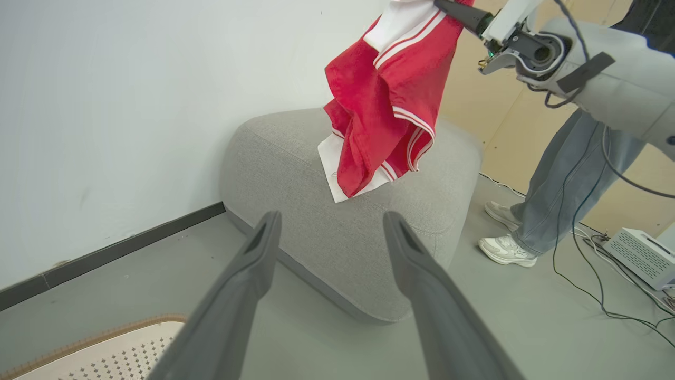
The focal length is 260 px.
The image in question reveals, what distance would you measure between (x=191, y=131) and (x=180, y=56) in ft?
0.53

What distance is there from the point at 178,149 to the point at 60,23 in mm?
289

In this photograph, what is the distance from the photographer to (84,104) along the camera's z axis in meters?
0.39

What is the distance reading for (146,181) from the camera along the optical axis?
0.55 metres

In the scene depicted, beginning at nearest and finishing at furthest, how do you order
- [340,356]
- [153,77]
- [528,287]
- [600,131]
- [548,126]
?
[153,77], [340,356], [600,131], [528,287], [548,126]

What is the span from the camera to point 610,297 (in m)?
1.03

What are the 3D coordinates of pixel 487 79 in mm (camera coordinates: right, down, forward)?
(1001, -686, 1693)

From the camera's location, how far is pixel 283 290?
2.095ft

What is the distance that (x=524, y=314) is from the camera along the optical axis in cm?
81.5

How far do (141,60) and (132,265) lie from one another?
1.455 feet

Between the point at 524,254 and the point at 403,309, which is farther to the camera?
the point at 524,254

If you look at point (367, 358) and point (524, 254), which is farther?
point (524, 254)

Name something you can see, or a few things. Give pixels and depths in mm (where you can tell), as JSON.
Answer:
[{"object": "white box", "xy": [638, 256]}, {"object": "seat", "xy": [295, 159], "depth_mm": 520}, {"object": "clothing", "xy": [385, 105], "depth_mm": 361}]

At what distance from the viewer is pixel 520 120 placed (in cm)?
167.1

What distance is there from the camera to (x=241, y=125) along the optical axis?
621 mm

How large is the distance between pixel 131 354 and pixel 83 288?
264mm

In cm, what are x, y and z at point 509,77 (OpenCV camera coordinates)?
(110.9, -67.8, 163.0)

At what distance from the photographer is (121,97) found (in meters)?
0.43
